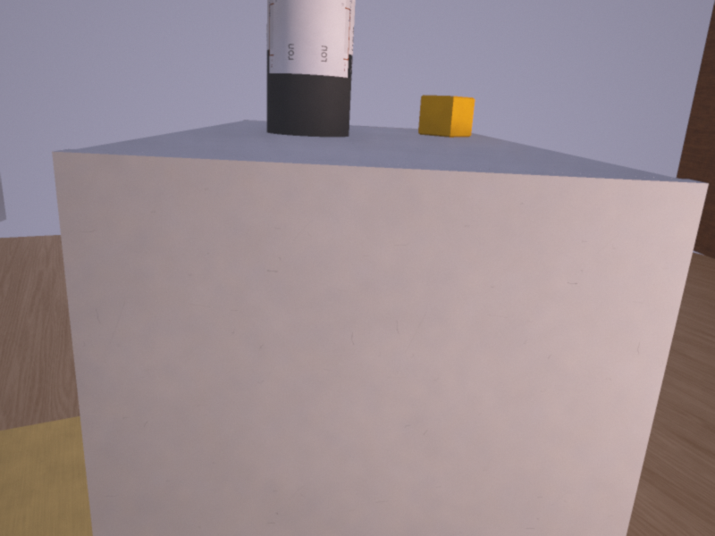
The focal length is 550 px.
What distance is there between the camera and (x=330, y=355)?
0.225m

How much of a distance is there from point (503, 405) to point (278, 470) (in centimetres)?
10.2

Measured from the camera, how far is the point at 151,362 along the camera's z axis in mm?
223

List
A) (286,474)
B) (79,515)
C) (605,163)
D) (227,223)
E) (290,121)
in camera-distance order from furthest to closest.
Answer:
(79,515), (290,121), (605,163), (286,474), (227,223)

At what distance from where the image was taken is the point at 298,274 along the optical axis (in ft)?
0.703

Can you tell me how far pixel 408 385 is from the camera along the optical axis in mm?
230

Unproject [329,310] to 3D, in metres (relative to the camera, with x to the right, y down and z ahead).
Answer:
(-0.011, 0.017, 0.219)

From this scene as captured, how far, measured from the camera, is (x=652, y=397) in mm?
235

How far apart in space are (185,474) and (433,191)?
0.529ft

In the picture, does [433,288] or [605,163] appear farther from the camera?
[605,163]

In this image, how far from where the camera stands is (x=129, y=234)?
20.8 cm

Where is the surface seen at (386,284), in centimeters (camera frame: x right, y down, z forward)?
(1.1, 0.7, 21.6)

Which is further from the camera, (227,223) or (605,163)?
(605,163)

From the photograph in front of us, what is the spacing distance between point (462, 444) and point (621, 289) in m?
0.093

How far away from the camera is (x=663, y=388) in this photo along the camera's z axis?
2364mm

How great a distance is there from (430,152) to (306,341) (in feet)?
0.429

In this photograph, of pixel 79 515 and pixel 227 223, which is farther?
pixel 79 515

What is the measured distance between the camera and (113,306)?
0.216 meters

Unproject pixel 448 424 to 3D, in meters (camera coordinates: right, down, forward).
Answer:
(0.039, 0.068, 0.236)

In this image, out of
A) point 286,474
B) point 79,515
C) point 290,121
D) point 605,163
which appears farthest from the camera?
point 79,515

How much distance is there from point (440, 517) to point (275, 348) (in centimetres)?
11.1

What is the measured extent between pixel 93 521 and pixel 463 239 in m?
0.204

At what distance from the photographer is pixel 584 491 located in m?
0.248
